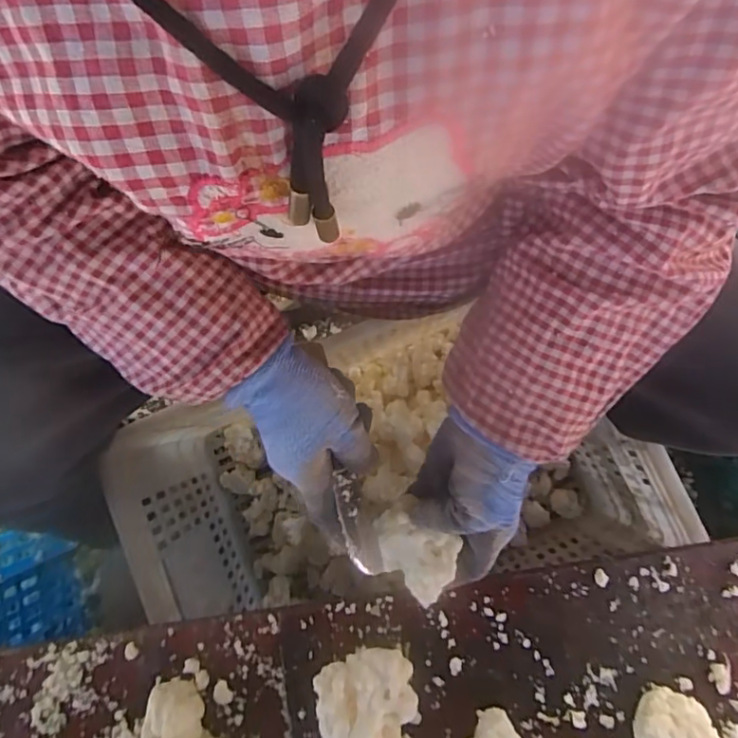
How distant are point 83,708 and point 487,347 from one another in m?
0.396

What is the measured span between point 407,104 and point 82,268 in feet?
0.753

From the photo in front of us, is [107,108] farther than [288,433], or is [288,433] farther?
[288,433]

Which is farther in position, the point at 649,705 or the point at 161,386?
the point at 649,705

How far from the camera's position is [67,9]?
13.5 cm

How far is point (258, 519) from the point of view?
75.5 centimetres

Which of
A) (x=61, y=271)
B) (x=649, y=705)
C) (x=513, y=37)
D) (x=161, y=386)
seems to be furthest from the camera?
(x=649, y=705)

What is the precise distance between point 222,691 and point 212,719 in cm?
1.8

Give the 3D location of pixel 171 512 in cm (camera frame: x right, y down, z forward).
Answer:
(-21.4, 15.3, 61.6)

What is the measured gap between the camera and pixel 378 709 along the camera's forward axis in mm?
379

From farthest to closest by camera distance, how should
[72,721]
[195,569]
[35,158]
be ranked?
[195,569]
[72,721]
[35,158]

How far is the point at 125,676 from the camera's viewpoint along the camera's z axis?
0.430 metres

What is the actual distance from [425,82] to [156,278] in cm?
22.0

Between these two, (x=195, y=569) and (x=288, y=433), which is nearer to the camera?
(x=288, y=433)

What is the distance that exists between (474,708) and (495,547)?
12.5cm

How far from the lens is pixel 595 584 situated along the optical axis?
418 mm

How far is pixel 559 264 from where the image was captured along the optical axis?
312 mm

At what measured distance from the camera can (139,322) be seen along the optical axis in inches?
12.51

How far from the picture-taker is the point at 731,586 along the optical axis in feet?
1.367

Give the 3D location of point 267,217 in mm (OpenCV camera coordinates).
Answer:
(-36, -56, 193)

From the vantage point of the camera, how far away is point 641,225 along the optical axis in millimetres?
277

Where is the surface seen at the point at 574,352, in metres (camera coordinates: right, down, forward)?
(0.122, -0.011, 0.315)

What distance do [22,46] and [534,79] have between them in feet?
0.472
